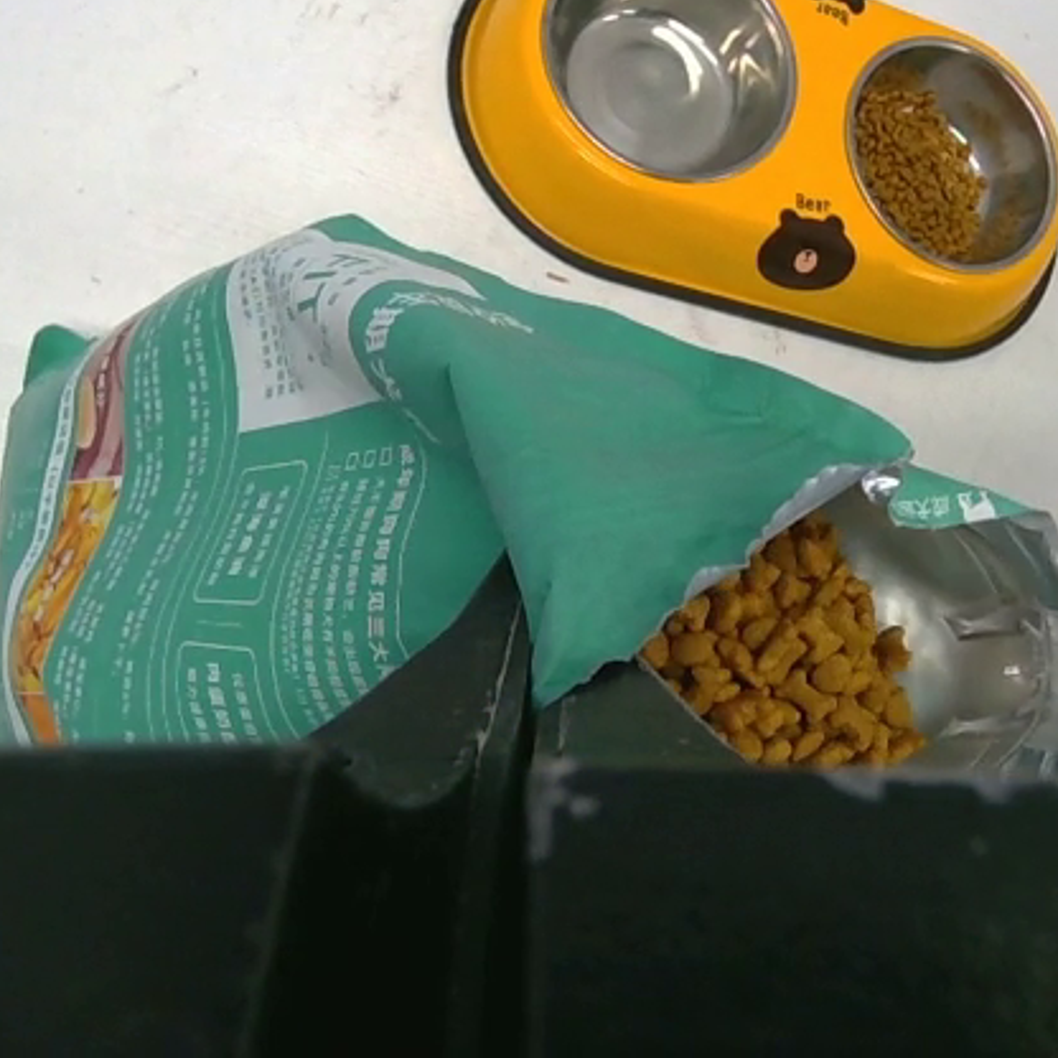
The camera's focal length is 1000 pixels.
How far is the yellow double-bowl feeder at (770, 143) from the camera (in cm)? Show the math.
True span ~ 35.1 cm
Edges: (455, 38), (1055, 239)
Apparent span = sqrt((1055 - 455)**2 + (239 - 38)**2) = 633 px
Distance = focal length * true span / apparent span = 1000 * 35.1 / 633 = 55.5 cm
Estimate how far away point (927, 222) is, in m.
0.560
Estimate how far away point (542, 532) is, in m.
0.116
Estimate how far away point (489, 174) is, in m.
0.517
